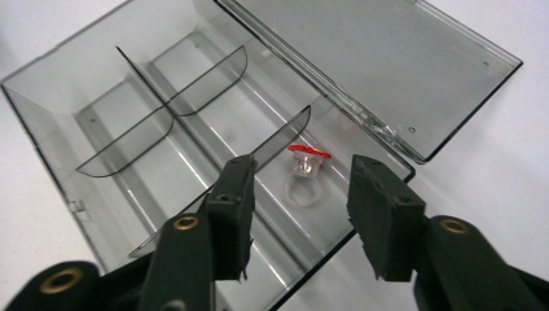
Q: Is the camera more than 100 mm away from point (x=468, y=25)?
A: Yes.
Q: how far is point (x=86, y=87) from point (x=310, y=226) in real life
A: ~171 mm
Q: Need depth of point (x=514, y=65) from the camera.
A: 176 mm.
